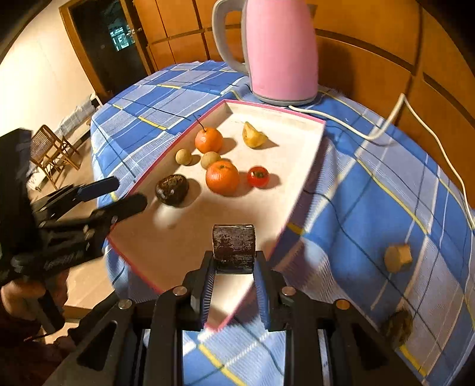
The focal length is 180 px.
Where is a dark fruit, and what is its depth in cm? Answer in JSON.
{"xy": [170, 189], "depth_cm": 20.7}
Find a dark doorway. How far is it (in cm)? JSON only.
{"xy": [114, 74], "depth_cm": 165.7}
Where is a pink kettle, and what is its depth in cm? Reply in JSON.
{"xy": [289, 55], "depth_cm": 21.7}
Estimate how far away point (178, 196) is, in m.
0.210
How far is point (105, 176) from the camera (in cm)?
29.1
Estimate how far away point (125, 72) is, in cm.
169.1
